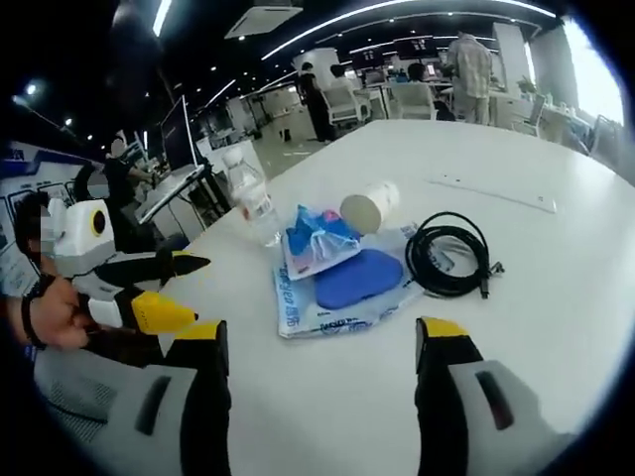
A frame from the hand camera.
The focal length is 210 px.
1. hey, in this photo is the bottle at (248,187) on the left or right side of the paper cup?
left
2. Is the paper cup too wide to fit between gripper fingers opened all the way to 4 cm? Answer yes or no.
yes
